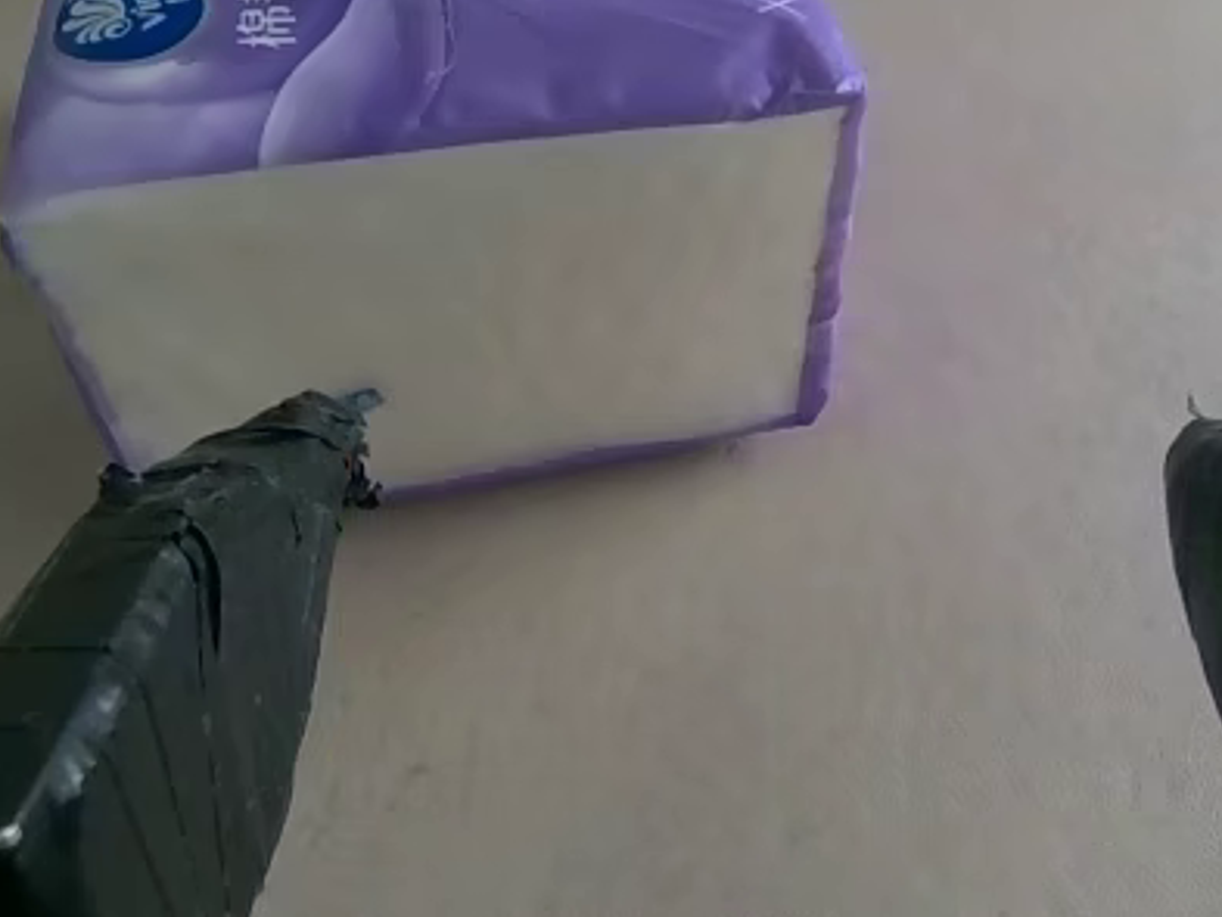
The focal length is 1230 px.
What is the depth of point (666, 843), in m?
0.136
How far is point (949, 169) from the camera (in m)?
0.204
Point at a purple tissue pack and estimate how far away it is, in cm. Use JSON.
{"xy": [446, 85], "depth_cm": 13.2}
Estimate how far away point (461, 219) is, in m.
0.136
